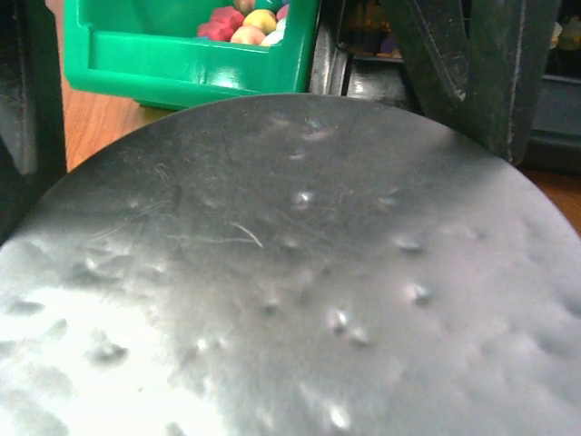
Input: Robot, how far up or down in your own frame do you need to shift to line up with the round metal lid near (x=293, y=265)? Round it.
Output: 0.04 m up
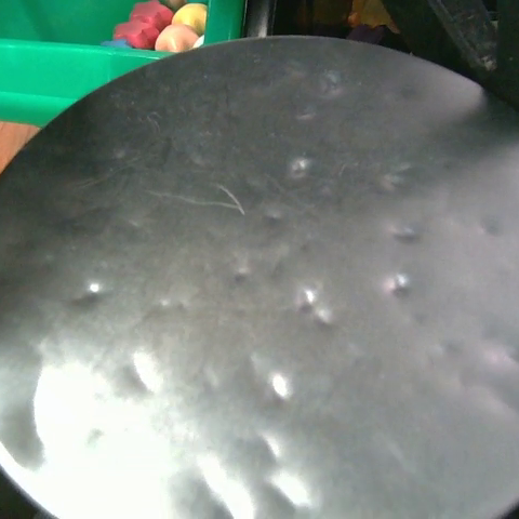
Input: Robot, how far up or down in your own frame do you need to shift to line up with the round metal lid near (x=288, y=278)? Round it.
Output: 0.05 m up
